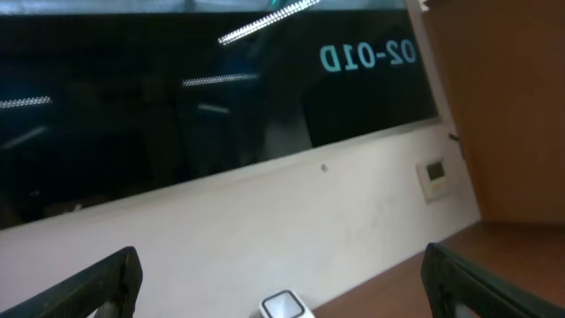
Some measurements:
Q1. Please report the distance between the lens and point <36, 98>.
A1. ~55.3cm

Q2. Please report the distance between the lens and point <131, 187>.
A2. ~59.5cm

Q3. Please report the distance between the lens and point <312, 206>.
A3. ~75.4cm

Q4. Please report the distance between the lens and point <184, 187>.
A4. ~63.7cm

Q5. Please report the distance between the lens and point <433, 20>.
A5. ~98.6cm

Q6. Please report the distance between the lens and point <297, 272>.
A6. ~71.6cm

